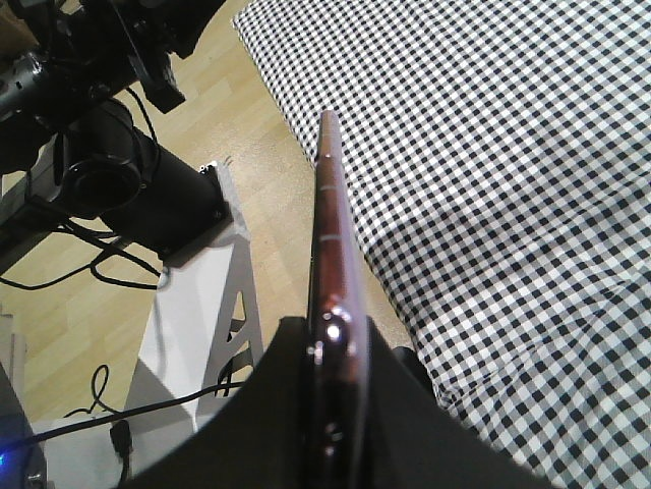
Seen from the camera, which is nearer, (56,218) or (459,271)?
(56,218)

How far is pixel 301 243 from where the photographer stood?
1.50 metres

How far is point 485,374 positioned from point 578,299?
0.13 metres

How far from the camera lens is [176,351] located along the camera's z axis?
556mm

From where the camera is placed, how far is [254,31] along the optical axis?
113.1cm

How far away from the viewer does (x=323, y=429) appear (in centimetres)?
8.6

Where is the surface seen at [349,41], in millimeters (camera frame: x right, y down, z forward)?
(39, -358, 961)

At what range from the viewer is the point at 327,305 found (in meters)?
0.10

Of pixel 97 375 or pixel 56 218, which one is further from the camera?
pixel 97 375

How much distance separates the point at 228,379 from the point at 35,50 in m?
0.38

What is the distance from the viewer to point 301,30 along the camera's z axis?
104.9 cm

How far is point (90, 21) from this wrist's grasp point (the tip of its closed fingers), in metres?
0.36

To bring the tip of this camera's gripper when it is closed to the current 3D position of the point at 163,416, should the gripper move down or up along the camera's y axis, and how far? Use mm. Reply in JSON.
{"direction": "down", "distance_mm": 153}

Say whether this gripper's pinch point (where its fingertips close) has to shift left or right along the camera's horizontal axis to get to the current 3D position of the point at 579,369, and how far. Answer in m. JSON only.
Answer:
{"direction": "right", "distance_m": 0.248}

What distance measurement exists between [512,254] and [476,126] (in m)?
0.21

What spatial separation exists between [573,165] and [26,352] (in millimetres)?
1836

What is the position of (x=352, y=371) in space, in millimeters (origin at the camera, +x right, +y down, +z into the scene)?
(4, 25, 90)

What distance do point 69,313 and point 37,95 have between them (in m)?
1.61

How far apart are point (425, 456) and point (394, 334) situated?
53.12 inches

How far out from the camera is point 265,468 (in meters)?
0.06

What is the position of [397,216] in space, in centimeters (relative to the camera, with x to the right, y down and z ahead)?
(10.1, -2.0, 74.5)

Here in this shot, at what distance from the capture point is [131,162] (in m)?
0.50

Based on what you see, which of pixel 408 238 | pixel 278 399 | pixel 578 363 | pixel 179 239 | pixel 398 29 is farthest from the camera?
pixel 398 29

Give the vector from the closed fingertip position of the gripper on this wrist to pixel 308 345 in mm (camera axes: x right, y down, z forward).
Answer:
(-4, -8, -23)

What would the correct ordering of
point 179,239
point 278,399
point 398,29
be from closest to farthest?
point 278,399 < point 179,239 < point 398,29

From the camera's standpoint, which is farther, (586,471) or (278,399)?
(586,471)

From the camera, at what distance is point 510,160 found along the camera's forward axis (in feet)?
2.32
